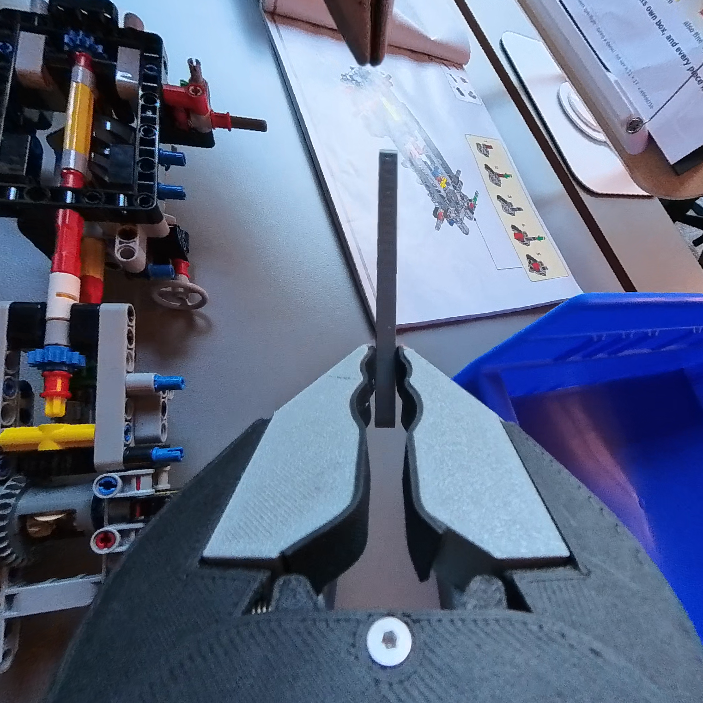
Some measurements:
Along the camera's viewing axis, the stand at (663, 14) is 29.4 centimetres out.
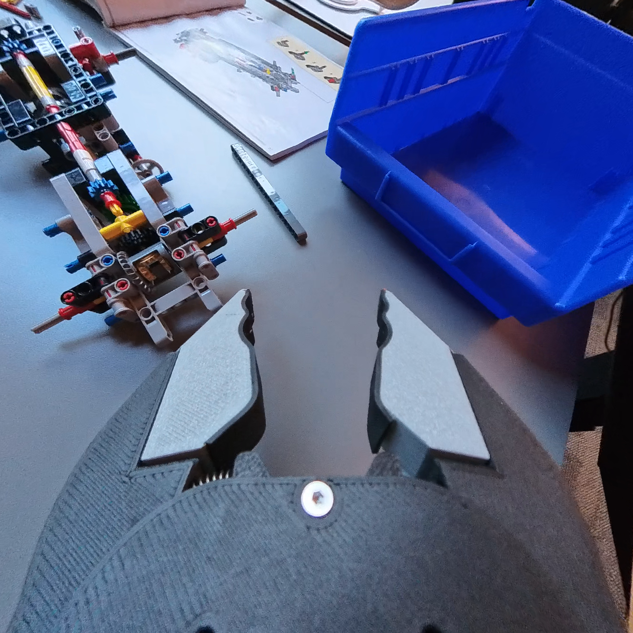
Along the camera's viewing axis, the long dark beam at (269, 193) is 21.9 centimetres out.
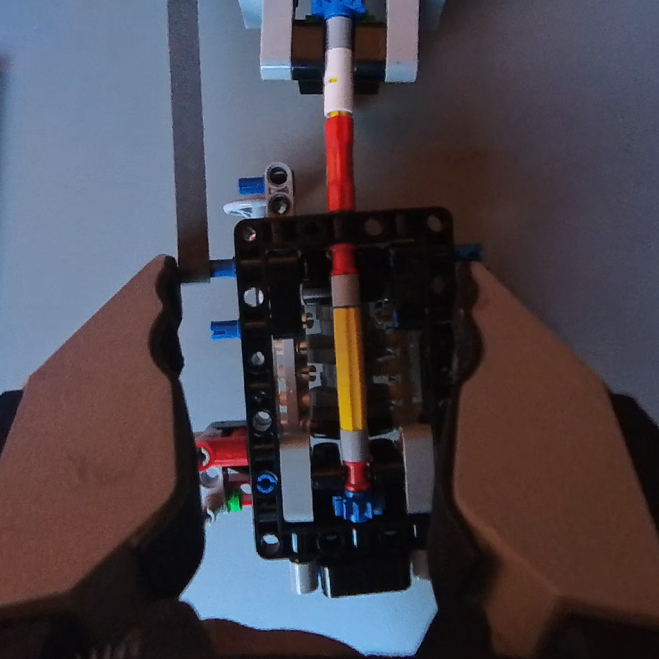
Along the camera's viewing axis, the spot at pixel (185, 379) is 20.2 centimetres out.
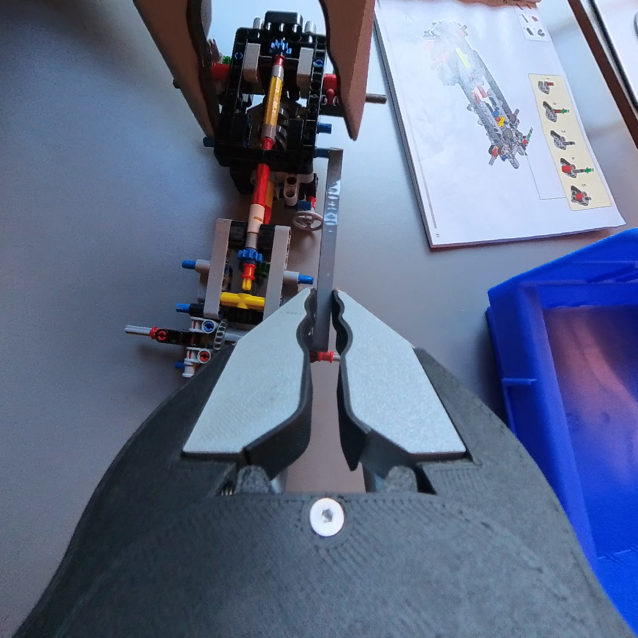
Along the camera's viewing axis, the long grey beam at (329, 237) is 15.4 centimetres out.
